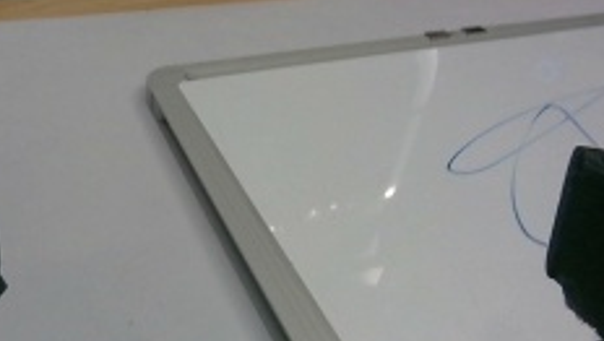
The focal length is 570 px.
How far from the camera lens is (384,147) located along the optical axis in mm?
304

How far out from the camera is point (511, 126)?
0.337m

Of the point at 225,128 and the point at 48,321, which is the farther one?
the point at 225,128

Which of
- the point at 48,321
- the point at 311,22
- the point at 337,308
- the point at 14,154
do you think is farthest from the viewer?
the point at 311,22

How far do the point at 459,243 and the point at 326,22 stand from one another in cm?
23.0

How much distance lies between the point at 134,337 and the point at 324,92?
189mm

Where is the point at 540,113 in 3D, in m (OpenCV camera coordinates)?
(0.138, -0.034, 0.354)

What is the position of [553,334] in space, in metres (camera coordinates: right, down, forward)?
(0.091, 0.060, 0.225)

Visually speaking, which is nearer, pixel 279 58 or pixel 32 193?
pixel 32 193

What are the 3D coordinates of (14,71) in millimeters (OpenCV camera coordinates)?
(-176, -60, 322)

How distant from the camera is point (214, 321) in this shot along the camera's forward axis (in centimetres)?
20.9

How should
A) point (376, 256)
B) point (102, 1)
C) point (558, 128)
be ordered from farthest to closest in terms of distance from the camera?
point (102, 1) > point (558, 128) > point (376, 256)

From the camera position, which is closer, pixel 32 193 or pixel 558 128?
pixel 32 193

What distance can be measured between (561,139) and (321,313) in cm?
19.7

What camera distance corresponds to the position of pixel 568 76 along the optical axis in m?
0.399

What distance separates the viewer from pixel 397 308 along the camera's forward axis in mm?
223

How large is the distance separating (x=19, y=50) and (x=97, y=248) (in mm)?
189

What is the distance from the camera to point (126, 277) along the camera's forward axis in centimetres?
21.7

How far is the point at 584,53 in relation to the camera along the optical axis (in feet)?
1.419

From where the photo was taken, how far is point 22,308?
0.649 ft

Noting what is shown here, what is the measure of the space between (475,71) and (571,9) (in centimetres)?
19.0

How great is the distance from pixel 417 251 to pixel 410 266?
10 millimetres

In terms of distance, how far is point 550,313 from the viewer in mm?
233
